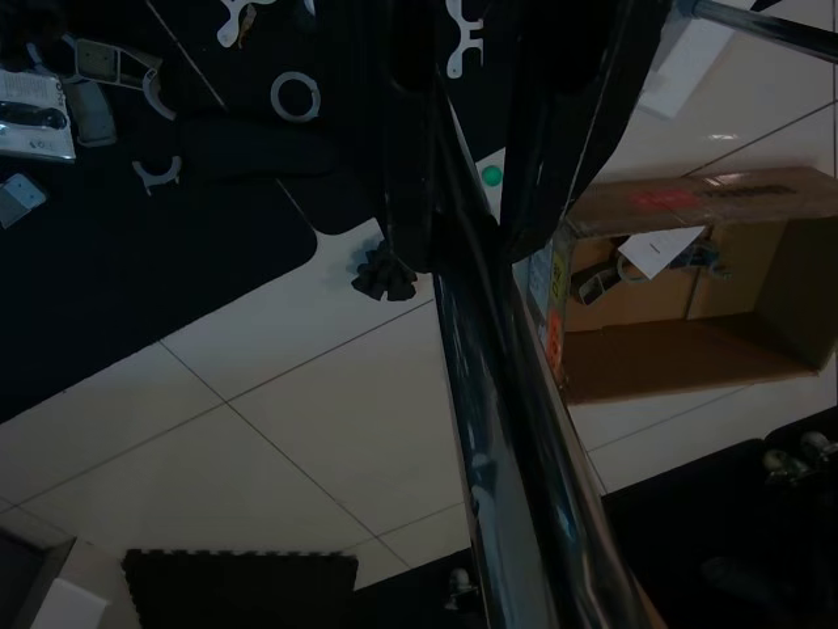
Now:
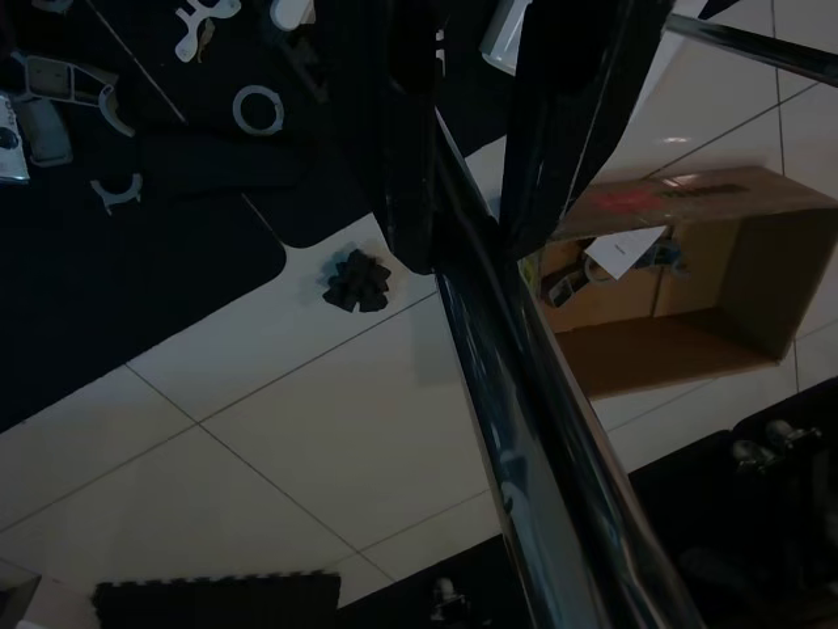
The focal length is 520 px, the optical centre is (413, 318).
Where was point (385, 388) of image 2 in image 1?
[410, 377]
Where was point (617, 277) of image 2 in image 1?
[650, 276]
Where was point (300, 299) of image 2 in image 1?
[329, 285]
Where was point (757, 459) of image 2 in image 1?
[789, 470]
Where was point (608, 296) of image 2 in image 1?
[640, 296]
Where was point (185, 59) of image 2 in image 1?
[226, 44]
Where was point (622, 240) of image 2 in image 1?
[657, 239]
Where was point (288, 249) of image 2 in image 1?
[320, 235]
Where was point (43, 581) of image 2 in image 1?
[78, 542]
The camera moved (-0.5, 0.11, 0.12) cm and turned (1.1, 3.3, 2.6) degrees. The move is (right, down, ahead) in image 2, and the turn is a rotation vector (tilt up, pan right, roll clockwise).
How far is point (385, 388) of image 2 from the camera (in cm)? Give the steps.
In image 1: (410, 377)
Lens distortion: small
Without the rotation = (410, 377) rotated by (-1.1, -3.3, -2.6) degrees = (383, 388)
Disparity in x = 383 - 385 = -2 px, too small to triangulate
Estimated depth ≈ 93.4 cm
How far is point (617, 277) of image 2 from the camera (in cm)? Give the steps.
In image 1: (650, 276)
Lens distortion: small
Without the rotation = (650, 276) rotated by (-1.1, -3.3, -2.6) degrees = (613, 277)
Disparity in x = 613 - 617 = -4 px, too small to triangulate
Estimated depth ≈ 83.5 cm
